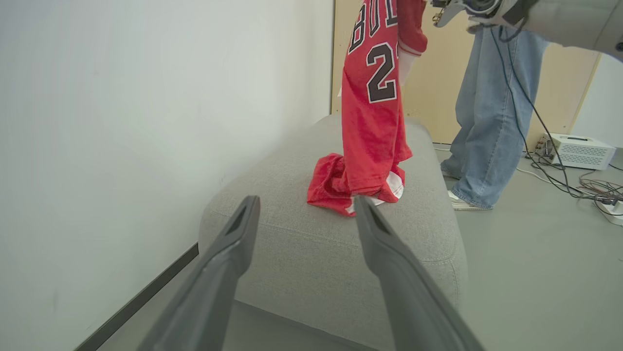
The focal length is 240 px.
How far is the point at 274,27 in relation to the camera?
1.11 metres

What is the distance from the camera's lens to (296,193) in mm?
545

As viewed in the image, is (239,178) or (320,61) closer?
(239,178)

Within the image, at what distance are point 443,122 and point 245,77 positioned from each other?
5.530 feet

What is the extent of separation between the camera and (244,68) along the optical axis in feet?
3.19

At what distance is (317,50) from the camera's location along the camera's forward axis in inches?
63.68

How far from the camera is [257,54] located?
1.03m

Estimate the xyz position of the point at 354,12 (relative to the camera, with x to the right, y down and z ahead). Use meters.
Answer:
(0.320, -1.293, 1.757)

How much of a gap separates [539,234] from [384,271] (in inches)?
52.07

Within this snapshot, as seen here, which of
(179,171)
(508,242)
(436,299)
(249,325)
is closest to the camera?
(436,299)

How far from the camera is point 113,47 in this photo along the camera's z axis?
0.53m

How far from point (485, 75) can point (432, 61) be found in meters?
1.09

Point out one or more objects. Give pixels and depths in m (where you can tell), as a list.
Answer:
- person (486,107): 0.918 m
- box (576,148): 1.522 m
- clothing (372,122)

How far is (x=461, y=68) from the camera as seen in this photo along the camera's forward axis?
1743 mm

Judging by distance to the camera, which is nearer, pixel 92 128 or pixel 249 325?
pixel 92 128

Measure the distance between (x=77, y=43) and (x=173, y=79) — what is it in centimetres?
23.7

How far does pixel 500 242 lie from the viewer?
930 mm

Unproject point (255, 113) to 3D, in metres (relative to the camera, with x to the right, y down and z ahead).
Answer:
(-0.261, -0.327, 1.097)
